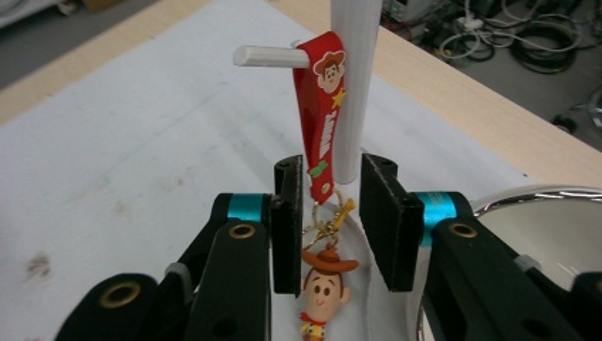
How far is the surface at (87, 148) from me, looking through this camera?
(A) 0.297 m
(B) 1.176 m
(C) 0.149 m
(D) 0.591 m
(A)
Can you estimate how far the red strap at (320, 118) is from the surface at (87, 148)?
(A) 0.126 m
(B) 0.265 m
(C) 0.028 m
(D) 0.060 m
(B)
Give me the range from the camera to the red strap at (320, 118).
(A) 0.081 m
(B) 0.142 m
(B)
Assess if the surface at (127, 186) is at a larger distance from the camera than the surface at (446, 257).
(A) No
(B) Yes
(B)
What's the distance from my viewpoint to the surface at (440, 87)?
(A) 0.305 m
(B) 0.145 m
(A)
Could you estimate how far the surface at (256, 202) is from the camera?
(A) 0.121 m
(B) 0.082 m
(C) 0.038 m
(D) 0.056 m
(B)
the surface at (216, 31) vs the surface at (582, 43), which is further away
(A) the surface at (216, 31)
(B) the surface at (582, 43)
(B)
